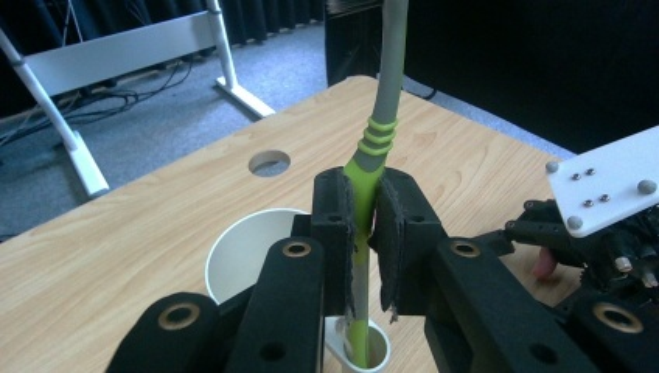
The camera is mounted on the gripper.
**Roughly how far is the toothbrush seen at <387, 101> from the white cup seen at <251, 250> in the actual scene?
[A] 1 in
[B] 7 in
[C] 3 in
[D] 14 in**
B

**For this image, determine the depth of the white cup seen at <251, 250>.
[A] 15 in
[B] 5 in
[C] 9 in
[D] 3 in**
C

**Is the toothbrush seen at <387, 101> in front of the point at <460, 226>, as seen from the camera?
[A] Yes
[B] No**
A

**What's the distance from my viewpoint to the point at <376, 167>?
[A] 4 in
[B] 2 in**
A

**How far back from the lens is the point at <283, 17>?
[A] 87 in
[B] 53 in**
A

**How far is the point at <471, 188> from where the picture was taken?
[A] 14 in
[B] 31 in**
A

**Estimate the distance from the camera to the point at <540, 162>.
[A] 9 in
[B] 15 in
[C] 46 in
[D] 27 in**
B

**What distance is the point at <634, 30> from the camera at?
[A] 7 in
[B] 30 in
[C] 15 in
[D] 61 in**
B

